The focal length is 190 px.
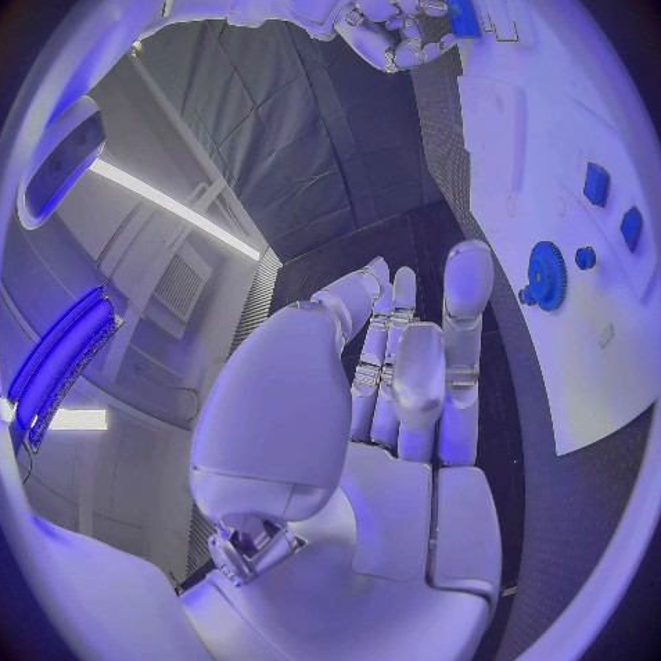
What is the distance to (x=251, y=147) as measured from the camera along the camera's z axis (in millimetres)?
869

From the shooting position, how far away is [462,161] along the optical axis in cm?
27.6

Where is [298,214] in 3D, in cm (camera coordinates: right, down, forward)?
(-21.9, -63.7, 118.3)

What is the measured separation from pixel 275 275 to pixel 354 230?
70.9 cm

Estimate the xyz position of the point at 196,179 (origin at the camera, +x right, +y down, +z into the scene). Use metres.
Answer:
(-1.512, -1.359, 1.542)

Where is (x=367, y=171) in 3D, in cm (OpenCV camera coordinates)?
(22.6, -78.1, 98.2)

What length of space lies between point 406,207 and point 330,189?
1.698 ft

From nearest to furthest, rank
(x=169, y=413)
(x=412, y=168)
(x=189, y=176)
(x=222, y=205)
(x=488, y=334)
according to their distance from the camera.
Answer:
(x=488, y=334) < (x=412, y=168) < (x=169, y=413) < (x=189, y=176) < (x=222, y=205)

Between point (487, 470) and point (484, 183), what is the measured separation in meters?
0.699

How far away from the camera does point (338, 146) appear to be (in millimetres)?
893

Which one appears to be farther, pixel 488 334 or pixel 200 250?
pixel 200 250

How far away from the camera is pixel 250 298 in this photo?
155.6 centimetres

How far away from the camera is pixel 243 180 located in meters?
0.996

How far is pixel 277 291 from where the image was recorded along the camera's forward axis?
1.391m

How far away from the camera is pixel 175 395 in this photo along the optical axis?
127.1 centimetres

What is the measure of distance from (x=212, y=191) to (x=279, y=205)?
0.891 m

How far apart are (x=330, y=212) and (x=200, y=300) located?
1.374 metres

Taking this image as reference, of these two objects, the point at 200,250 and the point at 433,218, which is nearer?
the point at 433,218

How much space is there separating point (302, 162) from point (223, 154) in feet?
1.664

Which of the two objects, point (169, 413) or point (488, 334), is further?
point (169, 413)

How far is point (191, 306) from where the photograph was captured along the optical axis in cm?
147.4

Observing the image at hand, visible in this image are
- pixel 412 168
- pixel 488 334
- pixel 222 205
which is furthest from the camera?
pixel 222 205

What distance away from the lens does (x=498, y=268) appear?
25.6 cm
